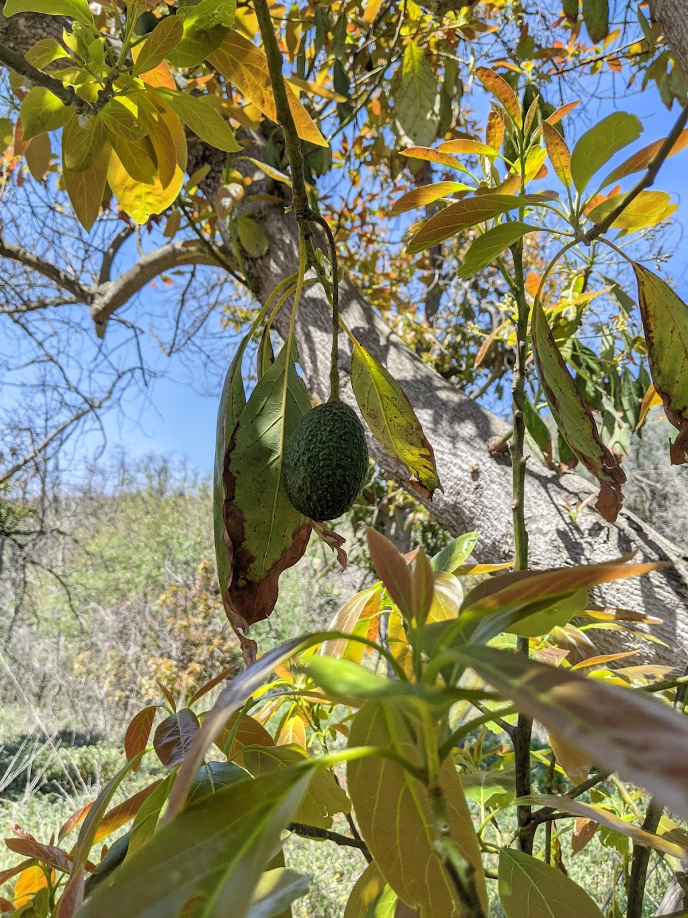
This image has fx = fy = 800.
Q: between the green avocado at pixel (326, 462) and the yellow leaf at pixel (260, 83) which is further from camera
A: yellow leaf
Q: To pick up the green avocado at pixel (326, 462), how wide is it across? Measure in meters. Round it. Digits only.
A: 0.06
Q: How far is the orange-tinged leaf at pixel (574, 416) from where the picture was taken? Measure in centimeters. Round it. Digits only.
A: 64
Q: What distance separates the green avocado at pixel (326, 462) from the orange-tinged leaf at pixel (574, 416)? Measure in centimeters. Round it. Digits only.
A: 21
